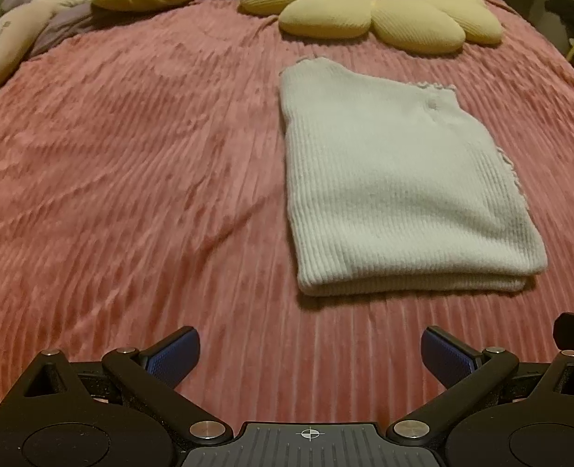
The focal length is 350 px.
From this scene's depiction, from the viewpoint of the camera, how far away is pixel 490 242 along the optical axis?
235mm

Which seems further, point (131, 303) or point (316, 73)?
point (316, 73)

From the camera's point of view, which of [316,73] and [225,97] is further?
[225,97]

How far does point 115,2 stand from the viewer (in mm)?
592

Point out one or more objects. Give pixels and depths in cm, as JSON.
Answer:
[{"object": "pink bedspread", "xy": [122, 180], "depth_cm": 32.7}, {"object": "white ribbed knit garment", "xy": [400, 189], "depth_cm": 24.4}]

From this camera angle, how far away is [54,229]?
29.2cm

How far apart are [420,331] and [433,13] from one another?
515 mm

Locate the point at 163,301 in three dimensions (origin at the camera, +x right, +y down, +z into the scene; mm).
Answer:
(-91, 49, 238)

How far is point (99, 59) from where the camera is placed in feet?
1.711

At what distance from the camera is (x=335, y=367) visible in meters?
0.212

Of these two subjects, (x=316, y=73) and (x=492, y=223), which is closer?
(x=492, y=223)

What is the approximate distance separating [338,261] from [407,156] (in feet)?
0.357

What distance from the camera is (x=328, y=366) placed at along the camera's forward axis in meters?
0.212

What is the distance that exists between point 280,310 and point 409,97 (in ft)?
0.899

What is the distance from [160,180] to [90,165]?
4.56 inches

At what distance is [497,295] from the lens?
23.4cm

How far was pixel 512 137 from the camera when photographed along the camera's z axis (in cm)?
35.1

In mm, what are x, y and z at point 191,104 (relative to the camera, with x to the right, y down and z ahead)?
(-121, -163, 405)
